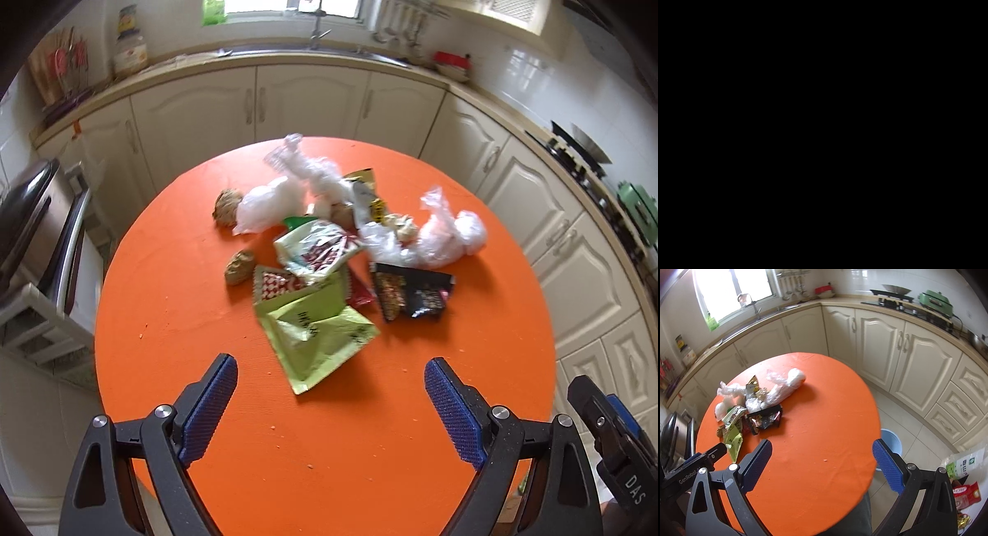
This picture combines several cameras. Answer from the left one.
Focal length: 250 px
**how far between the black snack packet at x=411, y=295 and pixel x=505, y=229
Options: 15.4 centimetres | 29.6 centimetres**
29.6 centimetres

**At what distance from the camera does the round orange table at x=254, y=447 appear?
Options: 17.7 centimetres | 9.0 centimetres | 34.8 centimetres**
17.7 centimetres

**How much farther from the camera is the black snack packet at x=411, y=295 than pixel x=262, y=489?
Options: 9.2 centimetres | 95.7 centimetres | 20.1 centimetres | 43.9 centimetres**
9.2 centimetres

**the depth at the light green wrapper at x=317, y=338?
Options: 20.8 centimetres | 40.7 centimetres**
20.8 centimetres

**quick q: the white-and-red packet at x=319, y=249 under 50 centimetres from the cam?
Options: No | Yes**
Yes

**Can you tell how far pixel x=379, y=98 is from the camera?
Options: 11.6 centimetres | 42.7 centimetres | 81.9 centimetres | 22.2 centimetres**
81.9 centimetres

